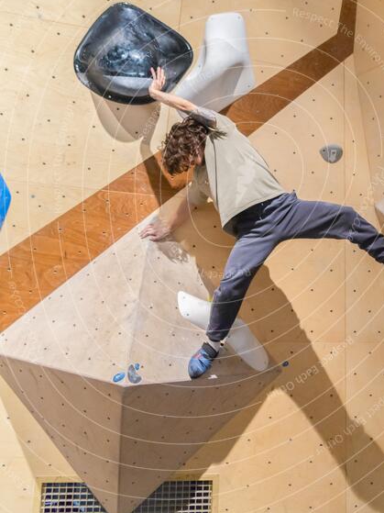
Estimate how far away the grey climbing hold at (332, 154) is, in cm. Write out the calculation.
Opposite edges: (319, 153), (343, 153)
Actual size: about 14.1 cm
Size in the image = 343 - 319 = 24 px
Focal length: about 680 px
Distance = focal length * actual size / size in the image = 680 * 14.1 / 24 = 399.5 cm
